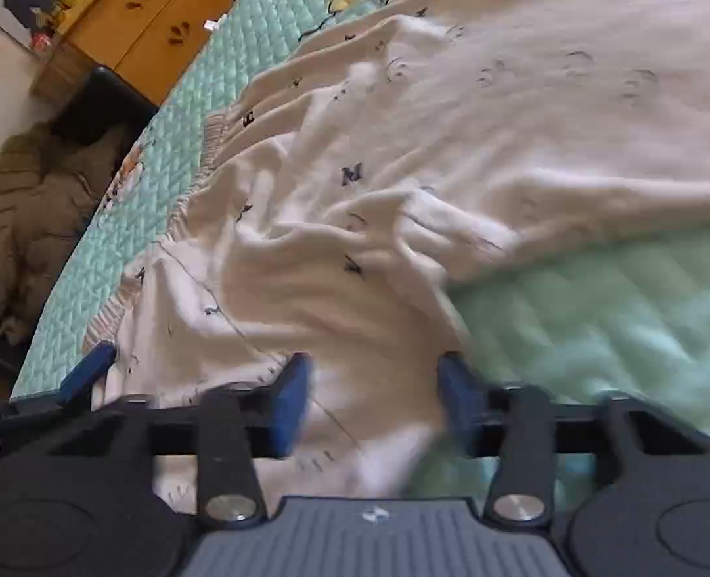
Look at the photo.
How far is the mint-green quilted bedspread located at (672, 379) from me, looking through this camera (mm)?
114
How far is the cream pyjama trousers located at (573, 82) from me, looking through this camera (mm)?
180
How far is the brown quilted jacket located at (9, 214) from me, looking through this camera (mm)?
1018
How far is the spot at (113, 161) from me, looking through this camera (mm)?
990
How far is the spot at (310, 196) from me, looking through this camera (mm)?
268
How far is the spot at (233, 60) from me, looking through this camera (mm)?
501
